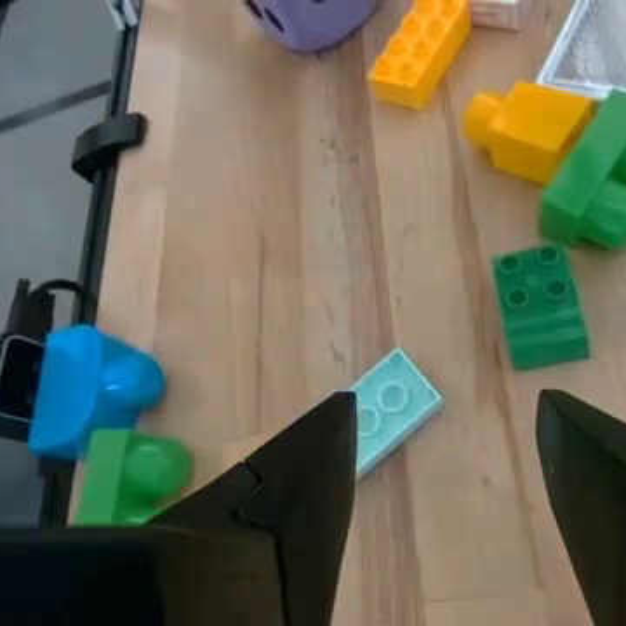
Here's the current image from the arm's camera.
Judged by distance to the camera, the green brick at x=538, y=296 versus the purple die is closer.
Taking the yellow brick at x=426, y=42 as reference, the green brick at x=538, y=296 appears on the right side in the photo.
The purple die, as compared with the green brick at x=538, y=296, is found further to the left in the image.
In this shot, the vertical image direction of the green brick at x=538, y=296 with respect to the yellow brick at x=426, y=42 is down.
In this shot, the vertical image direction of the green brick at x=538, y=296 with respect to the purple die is down.
